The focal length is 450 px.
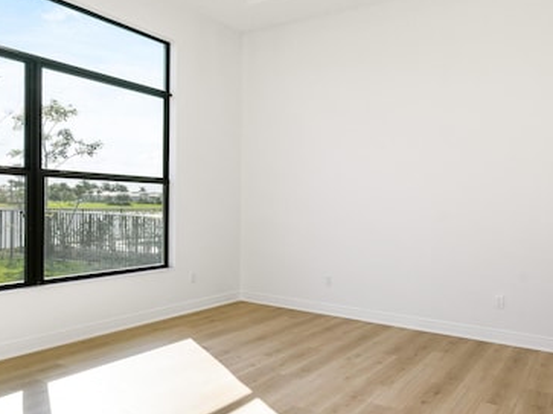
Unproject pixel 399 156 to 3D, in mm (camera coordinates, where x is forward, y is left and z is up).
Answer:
(4385, -1245, 507)

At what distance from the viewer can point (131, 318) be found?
4.43m

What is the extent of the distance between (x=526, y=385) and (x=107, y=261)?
146 inches

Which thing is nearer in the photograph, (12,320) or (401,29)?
(12,320)

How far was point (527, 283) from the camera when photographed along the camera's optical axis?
363 cm

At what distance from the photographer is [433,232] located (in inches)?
163

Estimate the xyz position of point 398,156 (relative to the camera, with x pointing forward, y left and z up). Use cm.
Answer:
(439, -123, 51)

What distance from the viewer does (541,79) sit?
3601 millimetres

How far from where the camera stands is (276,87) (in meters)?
5.38

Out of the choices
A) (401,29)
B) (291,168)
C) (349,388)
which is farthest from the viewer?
(291,168)

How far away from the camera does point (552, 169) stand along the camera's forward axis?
139 inches

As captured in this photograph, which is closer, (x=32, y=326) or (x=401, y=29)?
(x=32, y=326)

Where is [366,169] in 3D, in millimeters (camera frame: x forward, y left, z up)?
(4630, -956, 387)

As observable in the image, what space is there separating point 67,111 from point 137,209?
110cm

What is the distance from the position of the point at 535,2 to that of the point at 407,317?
3034mm

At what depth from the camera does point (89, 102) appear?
4298mm

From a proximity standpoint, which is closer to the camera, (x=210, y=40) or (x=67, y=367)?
(x=67, y=367)

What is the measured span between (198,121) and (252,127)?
28.3 inches

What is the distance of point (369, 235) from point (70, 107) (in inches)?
119

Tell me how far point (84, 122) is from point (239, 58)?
219cm

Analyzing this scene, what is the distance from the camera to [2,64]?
12.1ft

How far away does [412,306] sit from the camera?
4.26 metres

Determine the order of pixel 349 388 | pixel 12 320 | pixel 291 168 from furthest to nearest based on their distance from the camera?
1. pixel 291 168
2. pixel 12 320
3. pixel 349 388
